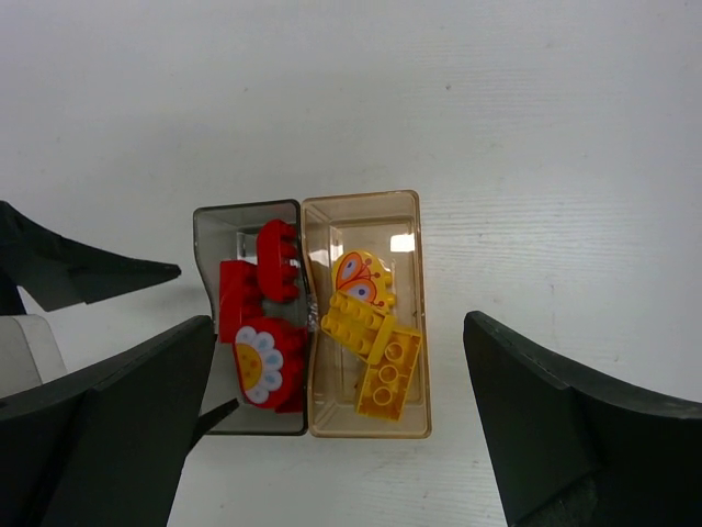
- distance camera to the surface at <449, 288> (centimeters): 33.6
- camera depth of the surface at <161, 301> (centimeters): 37.8
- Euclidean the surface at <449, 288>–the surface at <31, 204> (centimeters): 39.4
